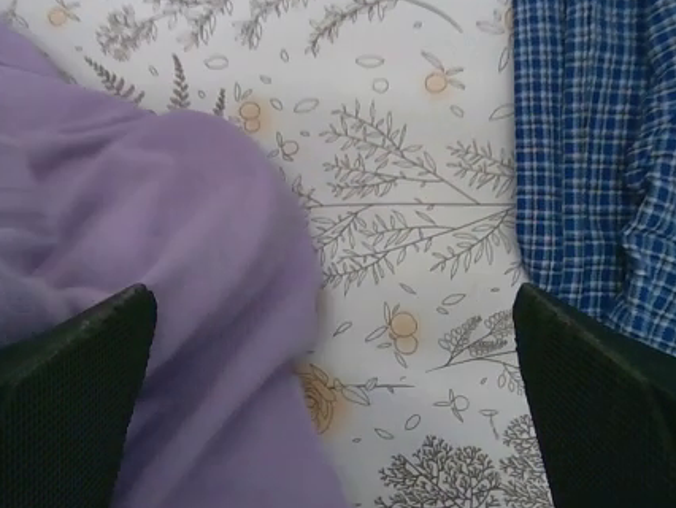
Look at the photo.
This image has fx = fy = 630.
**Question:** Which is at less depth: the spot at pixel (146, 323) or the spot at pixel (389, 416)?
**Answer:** The spot at pixel (146, 323).

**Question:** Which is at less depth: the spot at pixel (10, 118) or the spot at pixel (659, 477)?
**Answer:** The spot at pixel (659, 477).

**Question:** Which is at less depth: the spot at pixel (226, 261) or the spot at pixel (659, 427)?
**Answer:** The spot at pixel (659, 427).

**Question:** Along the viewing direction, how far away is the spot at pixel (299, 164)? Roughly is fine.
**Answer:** 256 millimeters.

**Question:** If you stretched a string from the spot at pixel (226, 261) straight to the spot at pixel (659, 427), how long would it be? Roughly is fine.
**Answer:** 175 millimeters.

